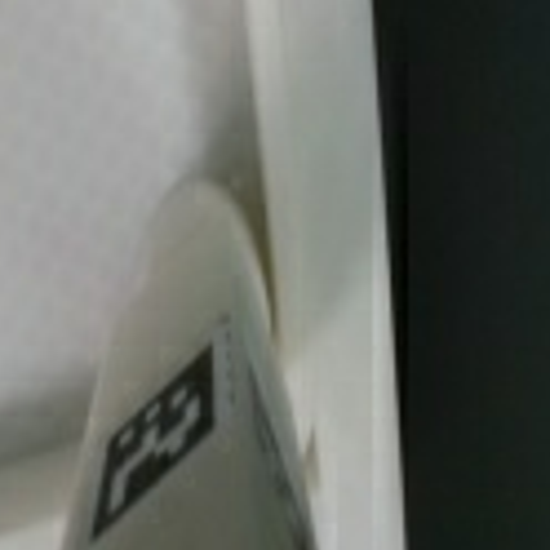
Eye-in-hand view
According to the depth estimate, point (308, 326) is 16.8 centimetres from the camera.
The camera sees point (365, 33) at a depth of 15.7 centimetres.
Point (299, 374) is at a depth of 17.0 centimetres.
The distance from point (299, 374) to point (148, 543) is 8.2 centimetres.
